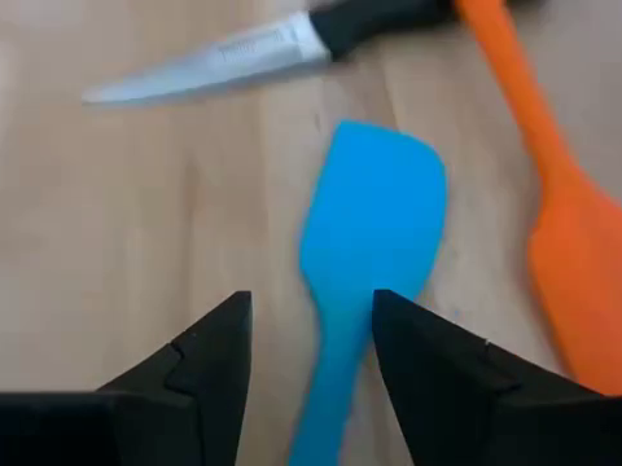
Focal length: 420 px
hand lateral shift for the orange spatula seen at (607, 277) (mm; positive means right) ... 75
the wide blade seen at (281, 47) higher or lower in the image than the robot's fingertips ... higher
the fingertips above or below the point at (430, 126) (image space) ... below
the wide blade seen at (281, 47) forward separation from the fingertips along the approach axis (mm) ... 59
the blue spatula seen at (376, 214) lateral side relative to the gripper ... right
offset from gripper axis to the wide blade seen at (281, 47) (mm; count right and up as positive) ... -8, 66
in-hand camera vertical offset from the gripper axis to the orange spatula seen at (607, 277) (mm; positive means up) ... 8
